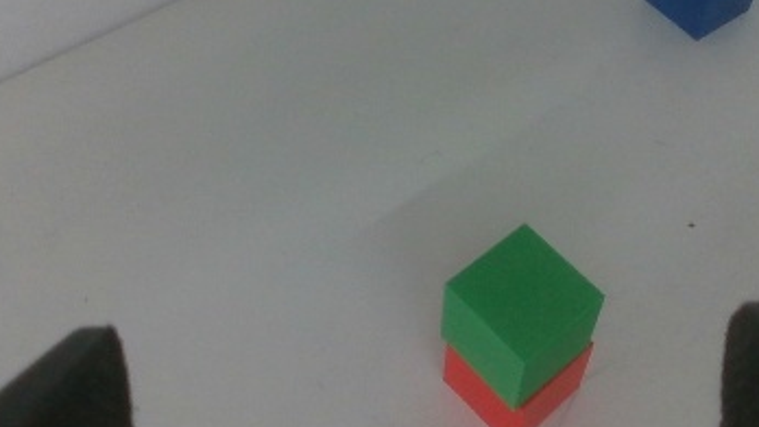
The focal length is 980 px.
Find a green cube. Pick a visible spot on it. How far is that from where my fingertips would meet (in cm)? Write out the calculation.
Where the fingertips would meet: pixel (445, 383), depth ~ 11.9 cm
Green cube: pixel (522, 303), depth ~ 40.5 cm
Ahead = object depth - fingertip depth = 40.5 - 11.9 = 28.6 cm
Right of the fingertips ~ 4.1 cm
Down from the fingertips ~ 3.6 cm
Distance = sqrt(ahead**2 + right**2 + down**2) = sqrt(28.6**2 + 4.1**2 + 3.6**2) = 29.1 cm
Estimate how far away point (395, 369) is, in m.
0.52
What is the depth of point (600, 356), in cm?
52.0
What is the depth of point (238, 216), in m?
0.59
